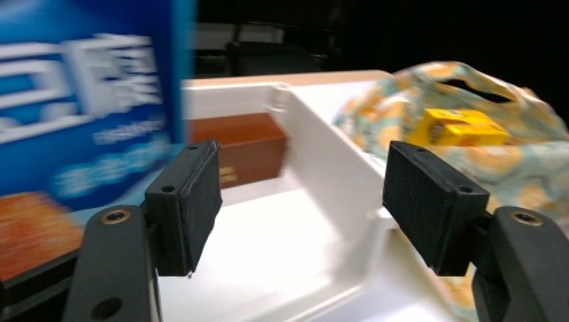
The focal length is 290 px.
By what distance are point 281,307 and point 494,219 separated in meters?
0.174

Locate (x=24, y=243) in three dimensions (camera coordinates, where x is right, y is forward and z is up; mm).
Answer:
(-120, 133, -38)

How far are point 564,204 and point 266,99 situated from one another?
11.93 inches

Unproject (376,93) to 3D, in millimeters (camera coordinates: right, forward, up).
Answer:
(97, 307, 72)

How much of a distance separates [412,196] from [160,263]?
75 millimetres

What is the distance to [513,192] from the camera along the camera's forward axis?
0.826 feet

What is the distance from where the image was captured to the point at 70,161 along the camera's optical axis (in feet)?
0.437

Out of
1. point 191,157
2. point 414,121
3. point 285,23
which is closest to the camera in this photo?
point 191,157

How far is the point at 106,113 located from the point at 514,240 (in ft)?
0.526

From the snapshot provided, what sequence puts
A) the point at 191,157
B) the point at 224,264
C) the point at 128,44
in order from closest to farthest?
the point at 191,157 → the point at 128,44 → the point at 224,264

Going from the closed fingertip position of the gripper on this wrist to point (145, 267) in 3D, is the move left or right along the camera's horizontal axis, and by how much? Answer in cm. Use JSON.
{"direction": "left", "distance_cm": 3.6}

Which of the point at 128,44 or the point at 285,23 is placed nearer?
the point at 128,44

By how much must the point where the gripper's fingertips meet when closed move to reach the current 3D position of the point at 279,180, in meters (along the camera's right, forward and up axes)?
(-0.015, 0.199, -0.018)

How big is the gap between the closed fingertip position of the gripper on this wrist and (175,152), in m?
0.105

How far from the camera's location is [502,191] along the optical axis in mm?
249

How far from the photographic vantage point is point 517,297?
0.055m

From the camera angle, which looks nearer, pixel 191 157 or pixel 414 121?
pixel 191 157

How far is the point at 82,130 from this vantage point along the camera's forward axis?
0.134 meters

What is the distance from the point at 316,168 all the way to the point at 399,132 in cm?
8.4

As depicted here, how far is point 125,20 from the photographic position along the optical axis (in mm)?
133

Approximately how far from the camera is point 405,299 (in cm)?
23.0

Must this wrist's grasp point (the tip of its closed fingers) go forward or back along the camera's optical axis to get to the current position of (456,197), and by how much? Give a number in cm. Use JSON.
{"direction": "back", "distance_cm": 3.9}

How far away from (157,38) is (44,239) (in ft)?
0.367

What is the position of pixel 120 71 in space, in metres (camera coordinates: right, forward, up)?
(-0.079, 0.139, 0.043)

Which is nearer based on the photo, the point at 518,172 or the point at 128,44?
the point at 128,44

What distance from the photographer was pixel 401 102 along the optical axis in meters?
0.293

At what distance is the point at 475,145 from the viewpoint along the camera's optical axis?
0.248 metres
